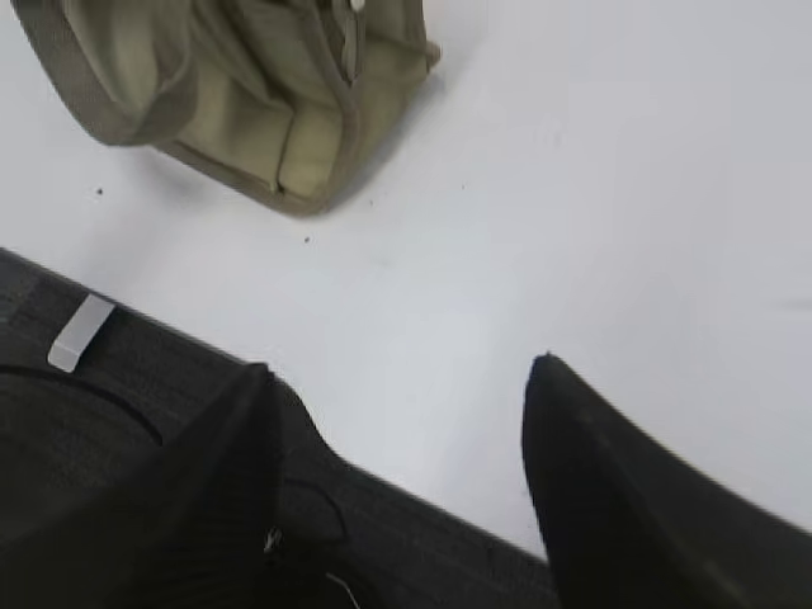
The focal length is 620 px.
What distance along the pointing axis separates the jaws from the bag near [241, 102]? Use centimetres. No need to be exact. Don't use digits. twenty-six centimetres
In the image seen by the wrist camera, must the arm shift upward or downward to aim at the bag near [241, 102]? up
Sideways adjustment for the bag near [241, 102]? Use centimetres. No need to be exact. Don't use digits. eight centimetres to the left
